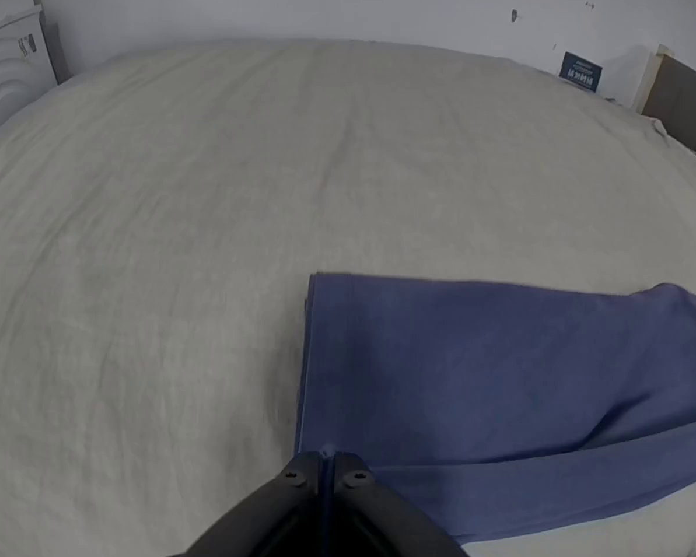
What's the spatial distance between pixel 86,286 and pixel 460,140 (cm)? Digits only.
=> 37.1
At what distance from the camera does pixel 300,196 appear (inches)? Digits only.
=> 9.5
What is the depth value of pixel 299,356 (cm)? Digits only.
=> 15.9
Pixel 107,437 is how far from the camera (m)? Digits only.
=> 0.119
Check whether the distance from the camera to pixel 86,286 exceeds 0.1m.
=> Yes
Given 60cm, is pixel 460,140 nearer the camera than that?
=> Yes
